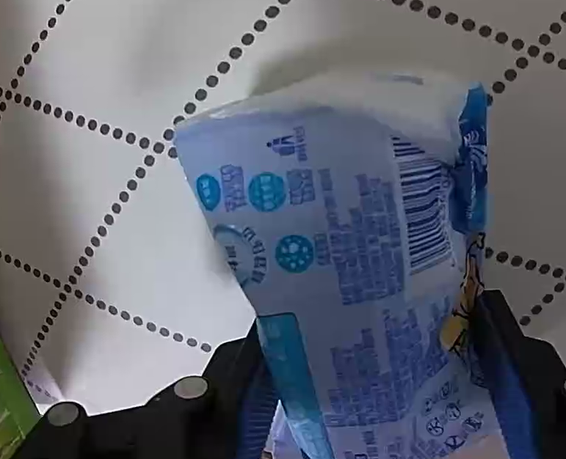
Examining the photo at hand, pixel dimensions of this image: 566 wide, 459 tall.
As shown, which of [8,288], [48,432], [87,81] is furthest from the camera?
[8,288]

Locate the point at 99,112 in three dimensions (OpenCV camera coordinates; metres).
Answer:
(-0.054, -0.031, 0.118)

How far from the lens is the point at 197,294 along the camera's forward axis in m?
0.13

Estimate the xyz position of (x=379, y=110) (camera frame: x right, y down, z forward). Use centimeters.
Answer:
(1.7, -2.1, 7.6)

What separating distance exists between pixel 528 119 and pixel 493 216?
27 mm

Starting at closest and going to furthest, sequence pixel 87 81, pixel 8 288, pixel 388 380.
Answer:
1. pixel 388 380
2. pixel 87 81
3. pixel 8 288

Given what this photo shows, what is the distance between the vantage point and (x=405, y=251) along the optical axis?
0.08 m

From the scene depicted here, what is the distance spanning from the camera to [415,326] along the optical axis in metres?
0.09

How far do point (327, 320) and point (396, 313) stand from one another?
14mm

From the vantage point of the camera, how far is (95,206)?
12.6 cm

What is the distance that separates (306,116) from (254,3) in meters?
0.05

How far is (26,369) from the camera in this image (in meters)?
0.15

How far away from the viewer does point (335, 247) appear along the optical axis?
0.08 meters

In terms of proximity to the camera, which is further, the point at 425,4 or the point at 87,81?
the point at 87,81

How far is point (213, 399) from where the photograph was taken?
0.268 feet

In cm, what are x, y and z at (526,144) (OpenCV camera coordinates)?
(6.1, -2.1, 10.0)

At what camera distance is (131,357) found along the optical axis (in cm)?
14.0

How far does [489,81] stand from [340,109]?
4.8 cm

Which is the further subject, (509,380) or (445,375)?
(445,375)

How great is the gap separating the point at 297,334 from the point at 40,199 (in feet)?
0.31

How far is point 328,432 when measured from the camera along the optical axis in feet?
0.33

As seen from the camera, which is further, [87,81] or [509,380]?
[87,81]

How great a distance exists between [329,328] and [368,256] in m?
0.02
